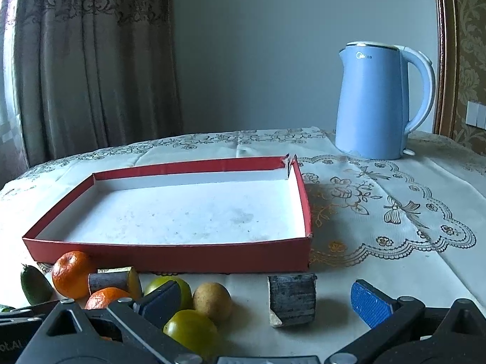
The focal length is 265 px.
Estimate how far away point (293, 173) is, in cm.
34.2
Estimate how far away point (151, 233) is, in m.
0.27
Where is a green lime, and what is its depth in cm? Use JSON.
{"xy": [191, 329], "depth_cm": 14.2}
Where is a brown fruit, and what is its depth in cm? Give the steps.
Position in the image: (212, 301)
Endpoints: (196, 288), (232, 313)
Size in the image = √((232 − 196)² + (313 − 288)²) = 44 px
Actual size ≈ 3.0 cm
Distance from the camera = focal length × actual size ÷ size in the image = 265 × 3.0 ÷ 44 = 18.1 cm
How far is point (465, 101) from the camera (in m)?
0.68
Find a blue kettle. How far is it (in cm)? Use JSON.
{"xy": [378, 101], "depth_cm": 42.6}
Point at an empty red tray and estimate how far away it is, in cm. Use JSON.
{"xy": [170, 258], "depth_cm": 20.5}
